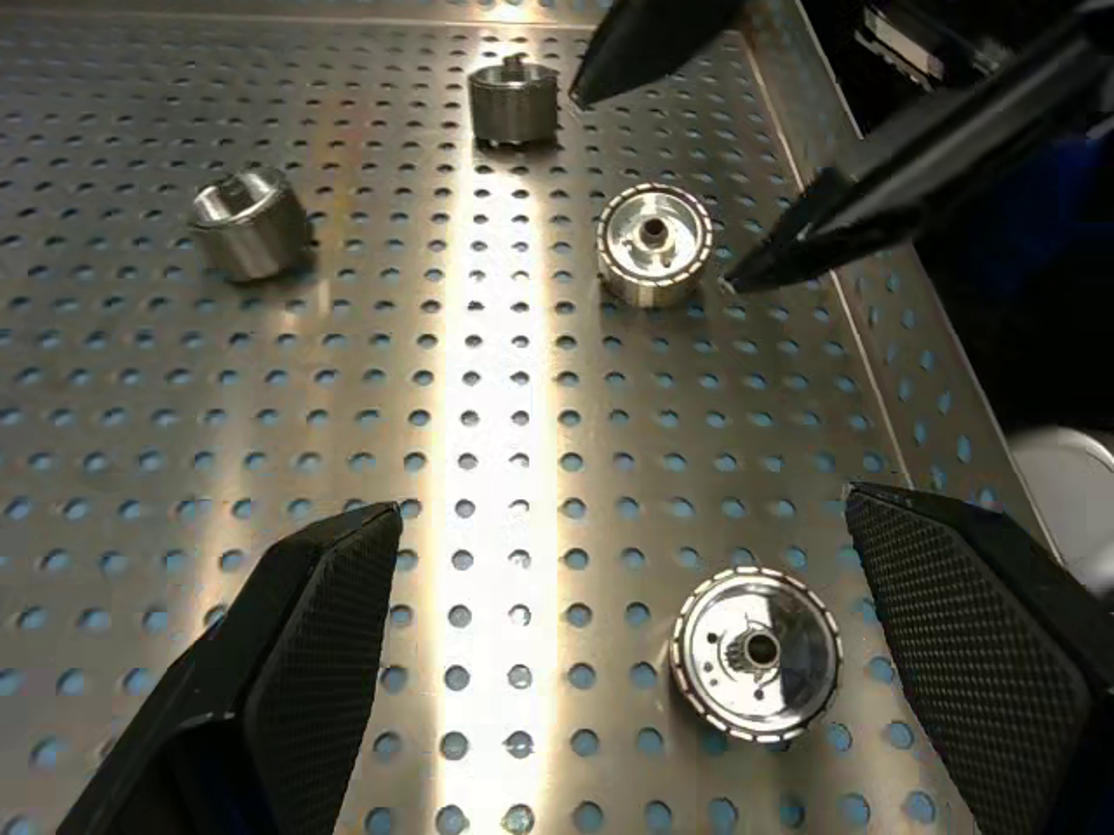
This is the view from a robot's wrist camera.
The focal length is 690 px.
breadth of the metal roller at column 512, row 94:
3 cm
